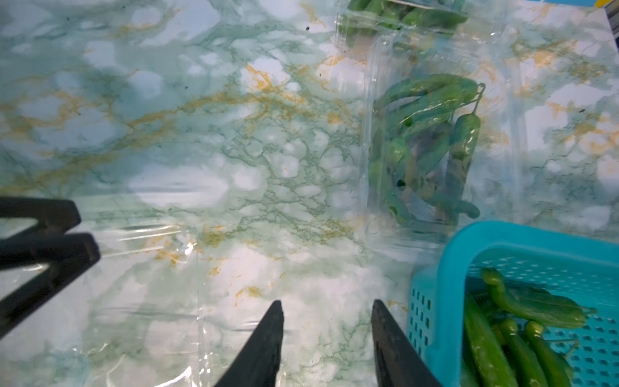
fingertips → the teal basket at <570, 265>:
15.1 cm
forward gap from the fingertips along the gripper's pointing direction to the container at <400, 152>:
11.5 cm
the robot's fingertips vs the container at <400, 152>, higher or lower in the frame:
lower
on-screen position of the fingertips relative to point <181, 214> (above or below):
below
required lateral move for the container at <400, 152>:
right
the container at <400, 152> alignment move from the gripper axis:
6.6 cm right, 3.2 cm up
